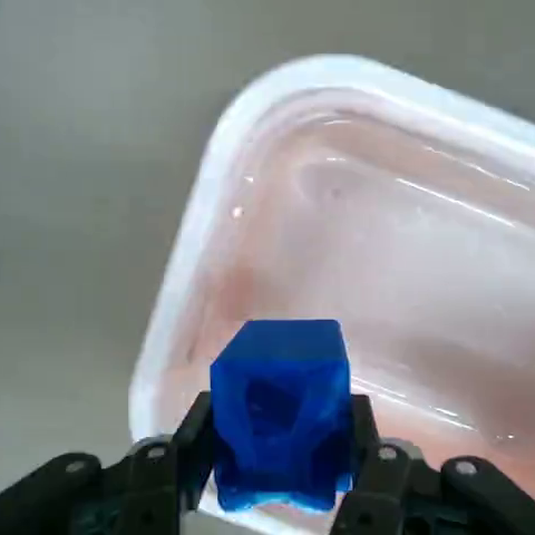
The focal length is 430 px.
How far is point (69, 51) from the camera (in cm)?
31.7
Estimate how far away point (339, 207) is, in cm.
31.7
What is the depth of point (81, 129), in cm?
32.8
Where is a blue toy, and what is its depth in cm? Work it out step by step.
Position in the image: (282, 412)
Opposite edges: (213, 419), (351, 413)
Size in the image = sqrt((351 - 213)^2 + (419 - 413)^2) = 138 px
Physical size ≈ 4.2 cm
Distance from the camera = focal length * physical size / size in the image = 430 * 4.2 / 138 = 13.1 cm
